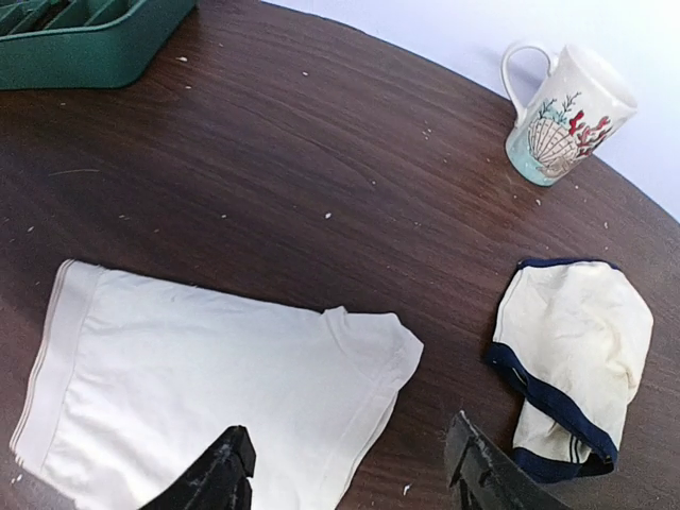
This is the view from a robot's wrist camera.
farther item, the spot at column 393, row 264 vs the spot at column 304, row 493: the spot at column 393, row 264
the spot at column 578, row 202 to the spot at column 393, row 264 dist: 26.0cm
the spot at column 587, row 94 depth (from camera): 24.0cm
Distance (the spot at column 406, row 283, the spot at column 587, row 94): 22.8cm
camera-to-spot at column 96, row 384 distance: 18.0cm
